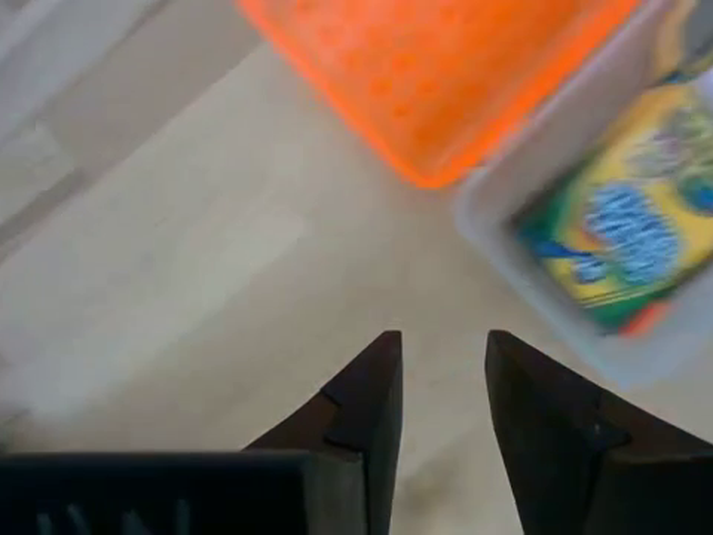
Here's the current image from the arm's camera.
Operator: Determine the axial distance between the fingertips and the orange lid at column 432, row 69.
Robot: 6.6in
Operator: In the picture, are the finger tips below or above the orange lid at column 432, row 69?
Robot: below
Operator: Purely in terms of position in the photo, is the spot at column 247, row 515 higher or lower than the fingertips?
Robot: lower
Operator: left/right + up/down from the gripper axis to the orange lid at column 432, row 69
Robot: right 0.3in, up 2.7in
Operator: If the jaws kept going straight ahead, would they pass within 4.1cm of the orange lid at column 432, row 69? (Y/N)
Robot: N
